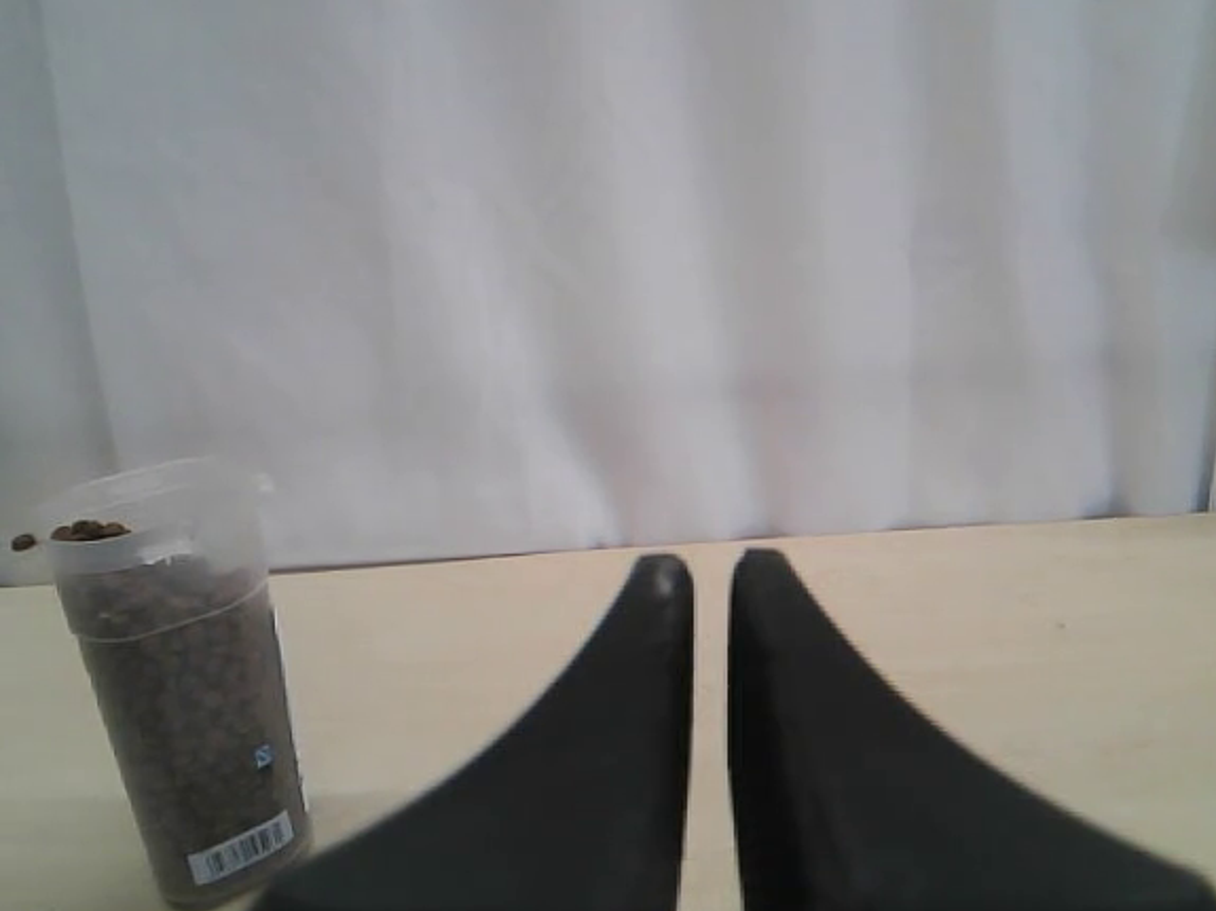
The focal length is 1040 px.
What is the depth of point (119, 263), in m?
0.657
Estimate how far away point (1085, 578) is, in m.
0.641
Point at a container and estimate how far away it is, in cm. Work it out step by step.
Pixel: (180, 685)
Edges: (136, 469), (247, 890)
Size in the image = sqrt((247 - 136)**2 + (890 - 469)**2) = 435 px
Real size ~ 18.0 cm
Distance from the camera = focal length * real size / size in the image = 1040 * 18.0 / 435 = 43.0 cm
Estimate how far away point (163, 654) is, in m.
0.395
